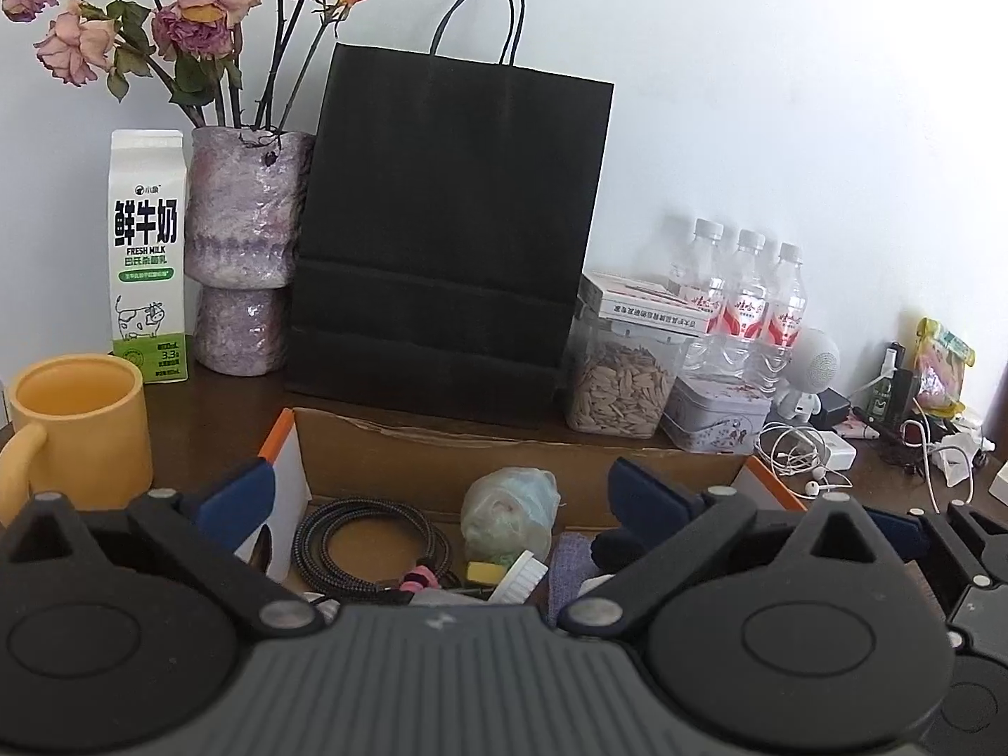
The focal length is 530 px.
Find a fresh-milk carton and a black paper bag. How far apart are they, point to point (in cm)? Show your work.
Fresh-milk carton: at (147, 159), depth ≈ 38.4 cm
Black paper bag: at (455, 178), depth ≈ 43.6 cm
Difference in the image plane ≈ 26.6 cm
Depth difference = 43.6 − 38.4 = 5.2 cm
Total distance = √(difference in the image plane² + depth difference²) = √(26.6² + 5.2²) = 27.1 cm
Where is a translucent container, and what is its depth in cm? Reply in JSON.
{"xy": [627, 365], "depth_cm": 46.7}
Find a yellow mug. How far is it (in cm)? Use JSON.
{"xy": [88, 447], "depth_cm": 24.5}
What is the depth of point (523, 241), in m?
0.443
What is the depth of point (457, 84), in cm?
41.8
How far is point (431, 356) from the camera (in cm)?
47.6
